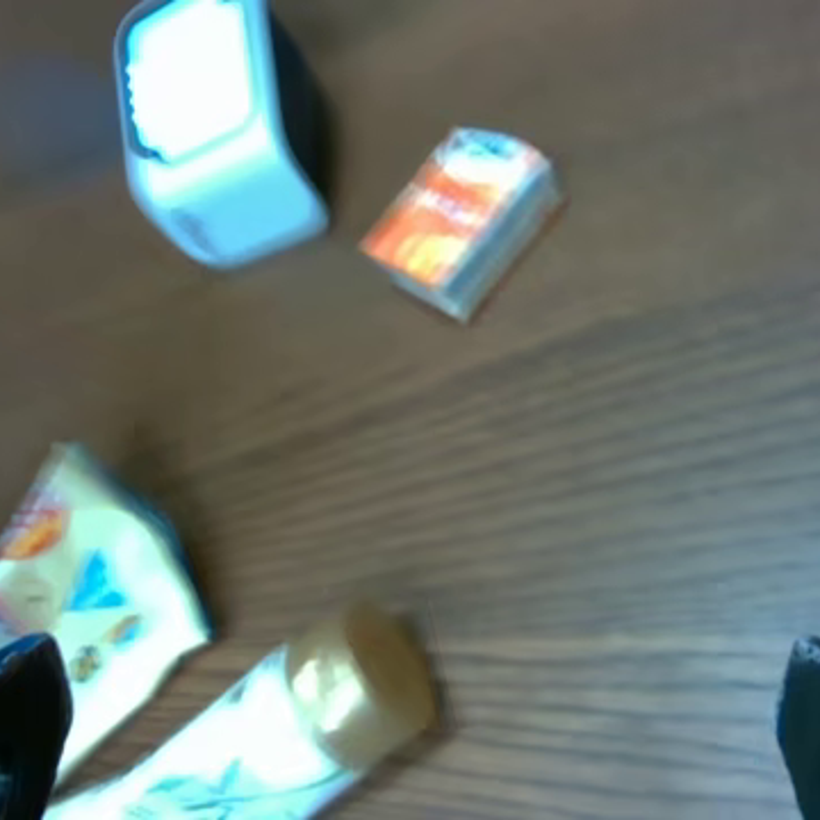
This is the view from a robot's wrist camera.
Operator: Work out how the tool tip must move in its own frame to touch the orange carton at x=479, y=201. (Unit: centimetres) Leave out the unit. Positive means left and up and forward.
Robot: (-2.3, 2.2, 24.1)
